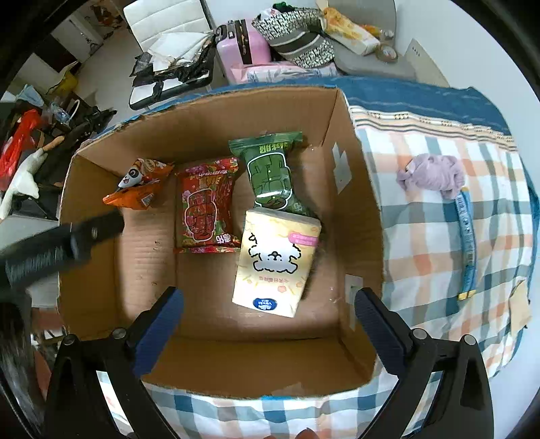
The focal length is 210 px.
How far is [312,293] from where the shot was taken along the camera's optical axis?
0.22 meters

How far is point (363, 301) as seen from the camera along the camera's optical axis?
94 mm

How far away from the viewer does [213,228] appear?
0.721 ft

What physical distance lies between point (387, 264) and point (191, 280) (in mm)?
241

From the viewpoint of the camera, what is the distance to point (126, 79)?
1272mm

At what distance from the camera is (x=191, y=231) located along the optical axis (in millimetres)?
227

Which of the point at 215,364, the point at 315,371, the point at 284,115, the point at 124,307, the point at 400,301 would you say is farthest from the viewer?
the point at 124,307

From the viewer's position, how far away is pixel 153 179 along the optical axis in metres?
0.22

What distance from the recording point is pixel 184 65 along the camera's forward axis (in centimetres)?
62.2

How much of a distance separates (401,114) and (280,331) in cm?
35.9

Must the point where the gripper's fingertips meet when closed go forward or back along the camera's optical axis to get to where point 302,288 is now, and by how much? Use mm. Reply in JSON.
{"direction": "forward", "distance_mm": 47}

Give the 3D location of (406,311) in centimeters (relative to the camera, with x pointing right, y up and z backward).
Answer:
(17.7, -10.5, -21.0)

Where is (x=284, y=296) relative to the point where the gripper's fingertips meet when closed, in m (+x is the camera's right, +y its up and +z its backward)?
(0.013, -0.023, -0.048)

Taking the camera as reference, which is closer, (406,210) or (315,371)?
(315,371)

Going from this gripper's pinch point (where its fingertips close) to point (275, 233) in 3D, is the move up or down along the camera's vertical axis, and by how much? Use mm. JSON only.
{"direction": "up", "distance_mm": 33}

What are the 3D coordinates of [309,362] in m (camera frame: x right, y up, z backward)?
(0.038, -0.122, -0.160)

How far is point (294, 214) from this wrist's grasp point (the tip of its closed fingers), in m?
0.09

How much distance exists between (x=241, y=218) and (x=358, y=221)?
0.13 metres

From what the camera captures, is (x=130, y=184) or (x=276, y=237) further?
(x=130, y=184)

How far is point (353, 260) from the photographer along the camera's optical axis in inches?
6.88

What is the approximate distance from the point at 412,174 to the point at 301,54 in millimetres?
780

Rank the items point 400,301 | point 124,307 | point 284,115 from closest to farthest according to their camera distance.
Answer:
1. point 284,115
2. point 400,301
3. point 124,307

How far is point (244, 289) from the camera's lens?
0.597ft

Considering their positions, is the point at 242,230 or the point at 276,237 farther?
the point at 242,230

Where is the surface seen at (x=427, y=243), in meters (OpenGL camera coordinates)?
(0.214, -0.019, -0.219)

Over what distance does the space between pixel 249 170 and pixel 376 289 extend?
15.7 centimetres

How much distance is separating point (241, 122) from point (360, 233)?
158mm
